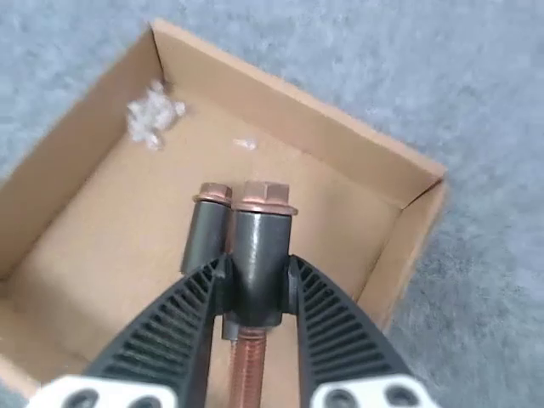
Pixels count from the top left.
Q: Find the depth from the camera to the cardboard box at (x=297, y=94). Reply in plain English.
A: The picture puts the cardboard box at (x=297, y=94) at a depth of 0.188 metres.
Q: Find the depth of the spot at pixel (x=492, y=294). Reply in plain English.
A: The picture puts the spot at pixel (x=492, y=294) at a depth of 0.198 metres.
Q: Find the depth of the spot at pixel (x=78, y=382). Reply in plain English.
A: The picture puts the spot at pixel (x=78, y=382) at a depth of 0.076 metres.
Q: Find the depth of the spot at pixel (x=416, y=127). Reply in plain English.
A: The picture puts the spot at pixel (x=416, y=127) at a depth of 0.229 metres.
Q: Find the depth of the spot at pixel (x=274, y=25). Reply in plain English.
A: The picture puts the spot at pixel (x=274, y=25) at a depth of 0.251 metres.
